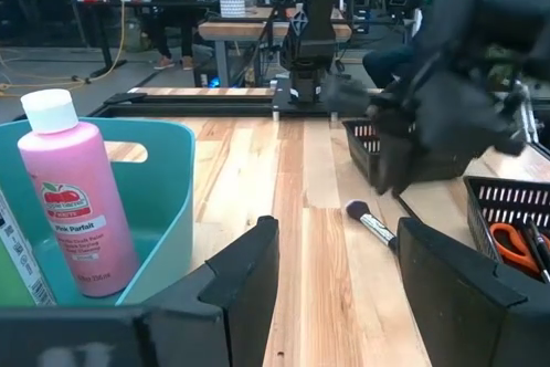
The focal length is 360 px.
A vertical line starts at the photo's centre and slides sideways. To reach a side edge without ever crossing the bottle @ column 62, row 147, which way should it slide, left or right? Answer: Right.
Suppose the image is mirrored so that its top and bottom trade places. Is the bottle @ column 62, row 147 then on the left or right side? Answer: Left.
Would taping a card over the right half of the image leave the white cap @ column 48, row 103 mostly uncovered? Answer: Yes.
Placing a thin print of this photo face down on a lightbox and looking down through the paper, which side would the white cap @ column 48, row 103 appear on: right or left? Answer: Right.
